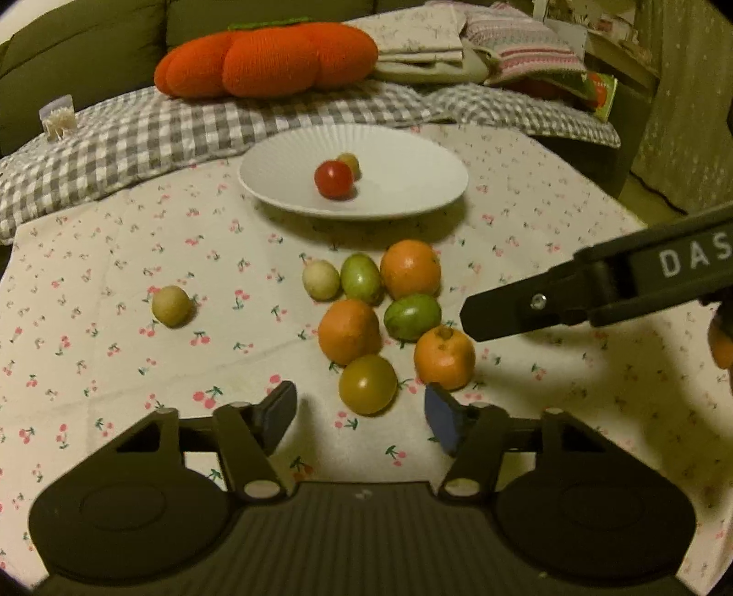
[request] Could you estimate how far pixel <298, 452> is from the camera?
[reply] I'd estimate 157 mm.
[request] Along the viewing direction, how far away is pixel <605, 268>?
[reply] Roughly 77 mm.
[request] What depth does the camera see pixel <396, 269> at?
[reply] Estimated at 212 mm.
